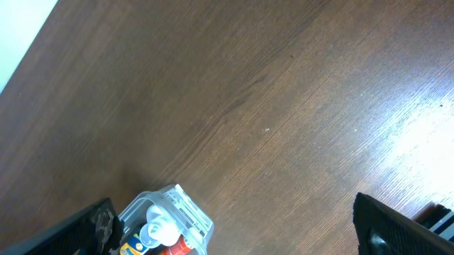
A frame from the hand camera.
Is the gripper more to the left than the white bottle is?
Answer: no
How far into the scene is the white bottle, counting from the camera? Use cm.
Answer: 35.0
